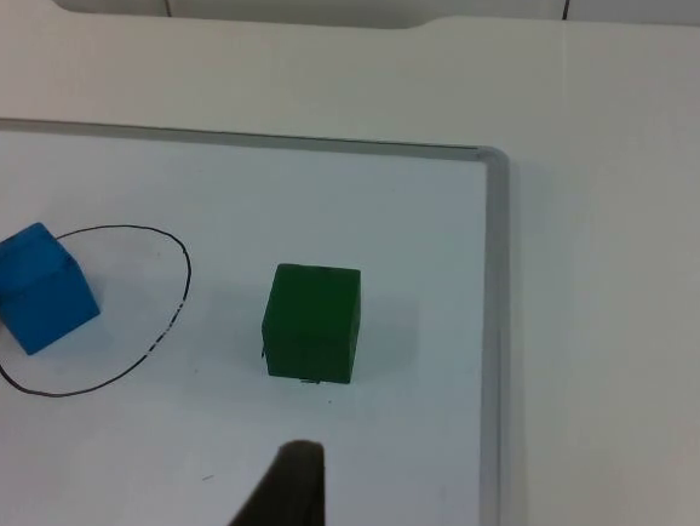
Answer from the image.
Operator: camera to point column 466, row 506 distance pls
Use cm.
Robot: About 37.2 cm.
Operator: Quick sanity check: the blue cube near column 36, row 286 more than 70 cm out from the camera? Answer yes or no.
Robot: No.
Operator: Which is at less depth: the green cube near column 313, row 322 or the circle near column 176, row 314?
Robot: The green cube.
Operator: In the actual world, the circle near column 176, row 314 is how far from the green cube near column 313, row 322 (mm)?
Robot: 117 mm
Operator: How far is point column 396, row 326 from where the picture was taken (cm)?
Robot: I'd say 45.5 cm.
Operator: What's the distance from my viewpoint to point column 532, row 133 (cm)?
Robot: 58.7 cm or so.
